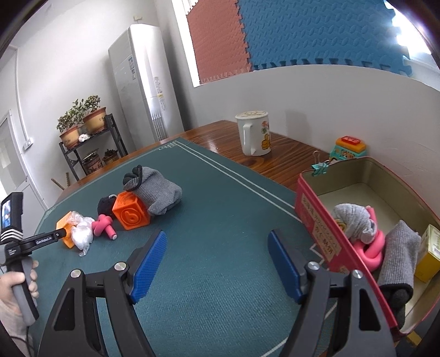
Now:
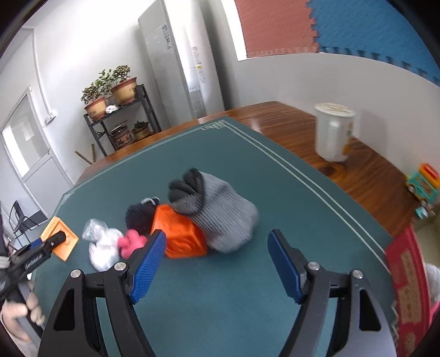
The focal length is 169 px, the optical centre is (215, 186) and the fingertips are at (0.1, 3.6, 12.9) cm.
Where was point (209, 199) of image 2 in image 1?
[144, 179]
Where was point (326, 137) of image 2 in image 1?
[243, 137]
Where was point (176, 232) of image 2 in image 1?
[127, 204]
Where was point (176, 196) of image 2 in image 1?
[126, 180]
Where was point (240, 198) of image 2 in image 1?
[167, 181]
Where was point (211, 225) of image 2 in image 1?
[147, 196]
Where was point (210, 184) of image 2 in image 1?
[146, 170]
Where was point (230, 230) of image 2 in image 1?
[159, 198]
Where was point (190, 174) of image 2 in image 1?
[136, 168]
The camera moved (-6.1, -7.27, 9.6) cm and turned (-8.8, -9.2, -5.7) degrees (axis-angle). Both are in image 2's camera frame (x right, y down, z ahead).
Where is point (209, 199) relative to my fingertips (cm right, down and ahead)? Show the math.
In image 1: (144, 179)
Lens distortion: small
Corrected for the turn = (144, 179) rotated by (8.8, 9.2, 5.7) degrees = (175, 148)
Shift in y = 148 - 199 = -51 px
Pixels from centre = 148 - 186 = -38 px
Depth = (focal length × move down - pixels from centre × move ahead) / shift = (169 × (-7.27) - (-38) × 9.6) / (-51) = (-1228.63 - (-364.8)) / (-51) = -863.83 / (-51) = 16.9 cm
Right of the camera = (x - centre x) × depth / focal length = (209 - 215) × 16.9 / 169 = -0.6 cm
Down from the camera = (y - centre y) × depth / focal length = (199 - 186) × 16.9 / 169 = 1.3 cm
Offset = (right, down, depth) - fingertips = (-0.6, 1.3, 16.9) - (0.1, 3.6, 12.9) = (-0.7, -2.3, 4.0) cm
Between the fingers? no
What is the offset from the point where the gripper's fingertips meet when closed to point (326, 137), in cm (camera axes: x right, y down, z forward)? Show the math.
In image 1: (243, 137)
Lens distortion: too large to triangulate
Depth ≈ 24.6 cm
Right of the camera ≈ 19.8 cm
Down from the camera ≈ -8.9 cm
Offset = (right, down, depth) - fingertips = (19.8, -8.9, 24.6) - (0.1, 3.6, 12.9) = (19.7, -12.5, 11.7) cm
Between the fingers? no
